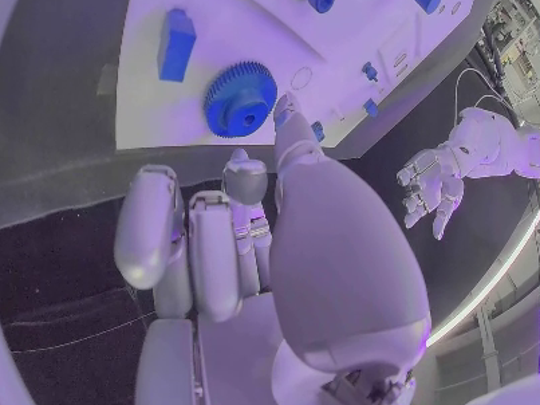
<question>What does the blue gear at pixel (240, 99) measure across? In centimeters, please.</question>
<answer>5.7</answer>
<question>Give the depth of the blue gear at pixel (240, 99) relative to the camera. In centimeters, please.</question>
<answer>11.9</answer>
